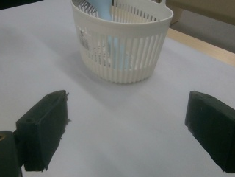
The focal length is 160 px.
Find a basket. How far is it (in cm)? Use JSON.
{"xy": [121, 47], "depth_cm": 20.7}
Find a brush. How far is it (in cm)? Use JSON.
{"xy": [103, 8], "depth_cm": 24.1}
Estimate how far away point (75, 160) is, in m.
0.17
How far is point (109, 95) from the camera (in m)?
0.24
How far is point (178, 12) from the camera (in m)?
2.00
